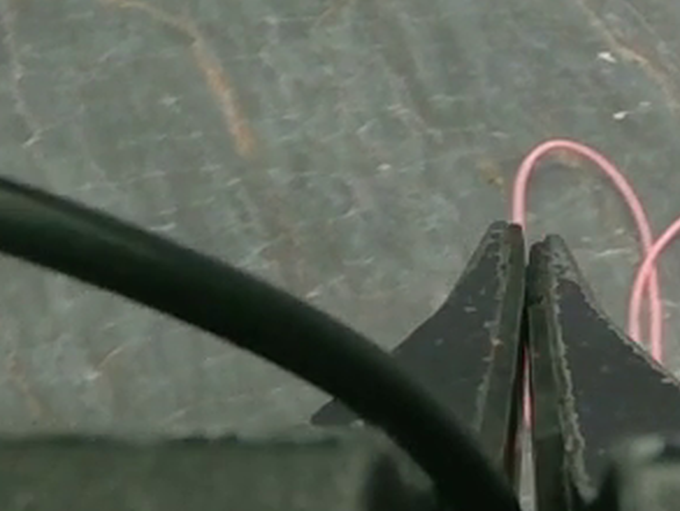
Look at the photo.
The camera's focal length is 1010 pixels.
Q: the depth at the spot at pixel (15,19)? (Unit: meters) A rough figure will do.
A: The camera is 0.46 meters from the spot at pixel (15,19).
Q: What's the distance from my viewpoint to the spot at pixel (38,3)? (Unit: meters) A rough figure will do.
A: Roughly 0.47 meters.
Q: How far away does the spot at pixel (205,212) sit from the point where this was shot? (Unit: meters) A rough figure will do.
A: Its depth is about 0.43 meters.
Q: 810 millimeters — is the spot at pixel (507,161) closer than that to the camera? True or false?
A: True
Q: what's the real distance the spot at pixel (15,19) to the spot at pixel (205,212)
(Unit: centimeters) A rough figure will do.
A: About 13 centimeters apart.
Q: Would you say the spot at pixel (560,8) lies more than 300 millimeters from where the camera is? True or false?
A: True
